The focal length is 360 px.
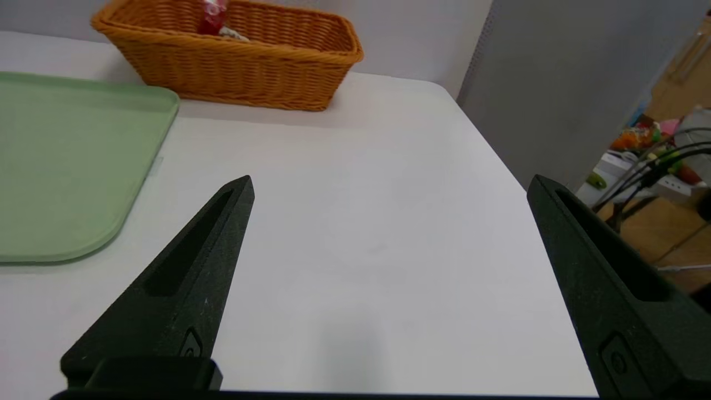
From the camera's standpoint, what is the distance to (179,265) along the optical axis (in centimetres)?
8.3

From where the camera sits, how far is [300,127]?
1.437ft

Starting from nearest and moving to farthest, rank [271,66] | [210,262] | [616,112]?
[210,262] < [271,66] < [616,112]

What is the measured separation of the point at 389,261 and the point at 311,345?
95 millimetres

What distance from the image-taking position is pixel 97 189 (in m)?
0.296

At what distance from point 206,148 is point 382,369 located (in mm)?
276

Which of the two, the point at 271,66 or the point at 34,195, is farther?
the point at 271,66

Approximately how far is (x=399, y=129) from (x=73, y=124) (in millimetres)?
361

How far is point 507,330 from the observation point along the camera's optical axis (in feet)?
0.860

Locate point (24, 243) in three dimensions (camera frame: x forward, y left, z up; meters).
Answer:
(0.245, 0.229, -0.028)

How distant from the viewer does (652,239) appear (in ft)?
5.672

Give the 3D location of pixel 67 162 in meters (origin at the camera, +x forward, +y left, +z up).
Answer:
(0.315, 0.257, 0.035)

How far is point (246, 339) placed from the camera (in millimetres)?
224

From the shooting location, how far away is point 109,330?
64 mm

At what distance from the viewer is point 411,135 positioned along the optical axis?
1.540 ft

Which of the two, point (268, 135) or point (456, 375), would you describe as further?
point (268, 135)

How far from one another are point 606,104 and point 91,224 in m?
0.841

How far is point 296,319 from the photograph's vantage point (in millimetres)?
240

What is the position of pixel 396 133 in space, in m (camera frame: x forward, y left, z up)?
(0.467, -0.049, 0.090)

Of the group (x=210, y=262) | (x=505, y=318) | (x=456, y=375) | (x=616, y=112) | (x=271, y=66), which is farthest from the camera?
(x=616, y=112)

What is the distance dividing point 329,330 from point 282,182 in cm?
16.2

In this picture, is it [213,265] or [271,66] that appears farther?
[271,66]

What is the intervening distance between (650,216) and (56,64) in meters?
2.405
